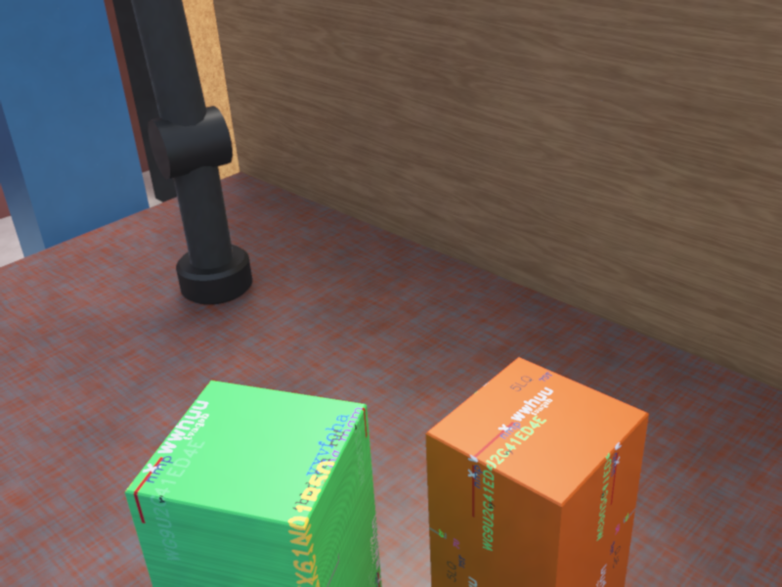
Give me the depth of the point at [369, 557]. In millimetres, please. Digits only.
397
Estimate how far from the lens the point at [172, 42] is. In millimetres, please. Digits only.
741
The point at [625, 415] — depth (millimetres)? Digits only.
371
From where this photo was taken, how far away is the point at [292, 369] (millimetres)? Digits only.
750
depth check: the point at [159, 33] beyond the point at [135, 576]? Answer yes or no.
Yes.
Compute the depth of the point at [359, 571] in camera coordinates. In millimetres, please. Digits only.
384
